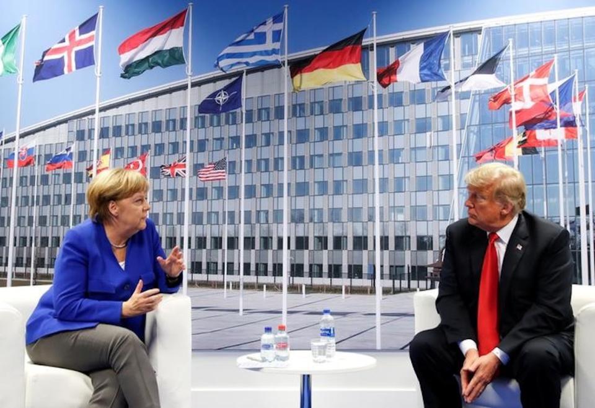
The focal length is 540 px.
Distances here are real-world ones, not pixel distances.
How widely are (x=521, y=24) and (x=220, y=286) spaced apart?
2668 mm

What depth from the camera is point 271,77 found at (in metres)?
3.98

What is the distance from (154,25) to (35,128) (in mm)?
1137

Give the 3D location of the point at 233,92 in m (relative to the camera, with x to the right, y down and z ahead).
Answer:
(-0.45, -0.79, 3.82)

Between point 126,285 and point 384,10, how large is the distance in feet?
8.44

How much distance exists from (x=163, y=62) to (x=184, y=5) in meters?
0.43

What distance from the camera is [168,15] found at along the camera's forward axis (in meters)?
3.85

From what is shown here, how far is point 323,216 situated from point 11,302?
1979 millimetres

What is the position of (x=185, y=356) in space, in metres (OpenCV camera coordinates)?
(-0.45, 0.61, 2.17)

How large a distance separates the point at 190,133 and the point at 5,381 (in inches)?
95.1

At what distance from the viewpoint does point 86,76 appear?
13.1ft

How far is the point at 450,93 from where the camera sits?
364cm

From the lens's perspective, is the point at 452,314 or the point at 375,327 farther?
the point at 375,327

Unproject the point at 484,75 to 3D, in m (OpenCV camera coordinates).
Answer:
(1.23, -0.84, 3.53)

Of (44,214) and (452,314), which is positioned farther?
(44,214)

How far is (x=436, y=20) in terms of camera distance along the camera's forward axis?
3660 millimetres

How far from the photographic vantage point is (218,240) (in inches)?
150

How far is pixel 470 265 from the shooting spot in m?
2.18

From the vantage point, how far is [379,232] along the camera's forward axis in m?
3.61

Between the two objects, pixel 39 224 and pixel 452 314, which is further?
pixel 39 224

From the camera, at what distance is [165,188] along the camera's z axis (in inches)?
151
